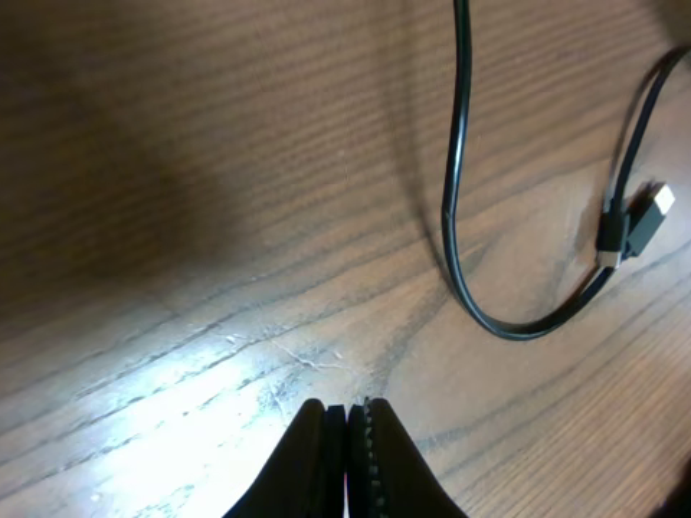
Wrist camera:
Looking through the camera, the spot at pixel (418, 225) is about 17.2 cm away.
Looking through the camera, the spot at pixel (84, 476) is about 13.1 cm away.
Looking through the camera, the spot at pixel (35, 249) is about 12.0 cm away.
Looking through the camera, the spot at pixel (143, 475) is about 13.8 cm away.
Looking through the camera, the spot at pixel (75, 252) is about 12.4 cm away.
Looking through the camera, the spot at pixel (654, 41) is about 22.2 cm away.
